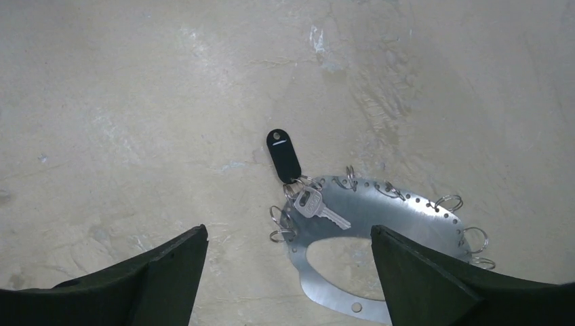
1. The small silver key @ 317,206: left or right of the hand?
right
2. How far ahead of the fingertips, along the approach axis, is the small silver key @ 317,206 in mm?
71
